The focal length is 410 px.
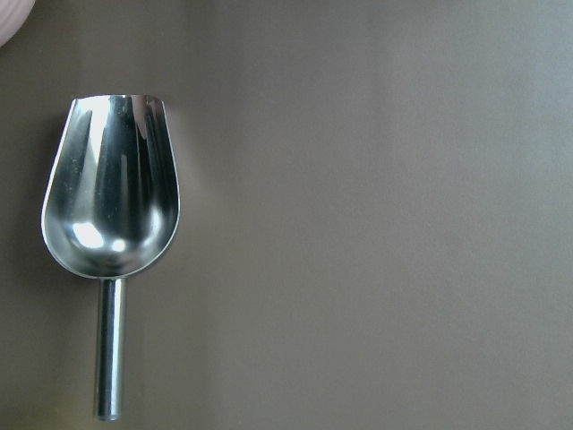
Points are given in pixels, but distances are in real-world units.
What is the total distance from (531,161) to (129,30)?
35.0 cm

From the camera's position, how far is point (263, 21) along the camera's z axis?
0.341 meters

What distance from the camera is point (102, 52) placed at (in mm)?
335

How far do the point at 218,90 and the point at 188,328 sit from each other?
0.639 ft

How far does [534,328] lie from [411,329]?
10.5 centimetres

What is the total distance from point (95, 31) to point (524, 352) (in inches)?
17.34

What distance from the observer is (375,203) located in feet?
1.120

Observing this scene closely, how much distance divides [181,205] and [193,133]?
6.0 centimetres

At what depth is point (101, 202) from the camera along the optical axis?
31.3cm

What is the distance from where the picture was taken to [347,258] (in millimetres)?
340

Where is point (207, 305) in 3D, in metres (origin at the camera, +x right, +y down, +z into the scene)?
(-0.065, 0.075, 0.335)

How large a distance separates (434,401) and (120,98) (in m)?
0.353

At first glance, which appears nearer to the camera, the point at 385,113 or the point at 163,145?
the point at 163,145

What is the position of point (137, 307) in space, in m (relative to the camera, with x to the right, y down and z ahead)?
(-0.121, 0.076, 0.333)

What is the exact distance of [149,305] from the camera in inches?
13.11

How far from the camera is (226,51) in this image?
1.112ft

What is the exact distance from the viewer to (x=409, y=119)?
1.128ft

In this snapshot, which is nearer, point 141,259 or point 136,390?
point 141,259

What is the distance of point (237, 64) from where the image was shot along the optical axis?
33.9cm

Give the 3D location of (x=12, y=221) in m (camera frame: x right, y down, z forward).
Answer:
(-0.219, 0.006, 0.330)
